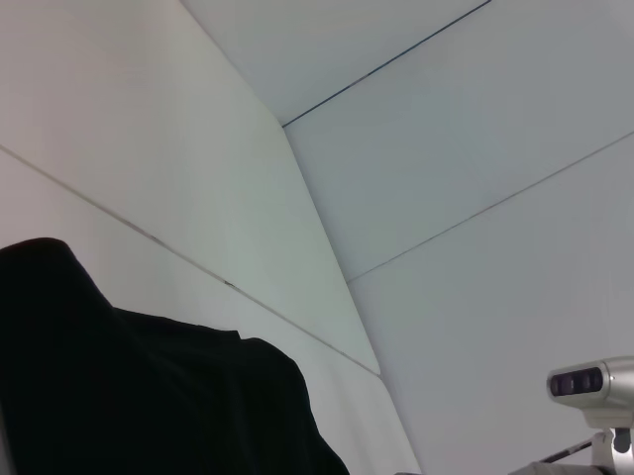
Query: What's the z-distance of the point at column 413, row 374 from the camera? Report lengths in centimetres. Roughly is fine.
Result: Roughly 94 centimetres.
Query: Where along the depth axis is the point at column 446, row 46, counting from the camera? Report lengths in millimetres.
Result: It's about 1128 millimetres away.
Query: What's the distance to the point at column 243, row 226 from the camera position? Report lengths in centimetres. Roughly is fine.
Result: I'd estimate 69 centimetres.
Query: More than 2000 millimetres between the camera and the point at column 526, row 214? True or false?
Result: false
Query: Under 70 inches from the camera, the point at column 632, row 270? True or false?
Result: true
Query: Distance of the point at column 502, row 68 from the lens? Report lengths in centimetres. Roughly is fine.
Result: About 106 centimetres from the camera.
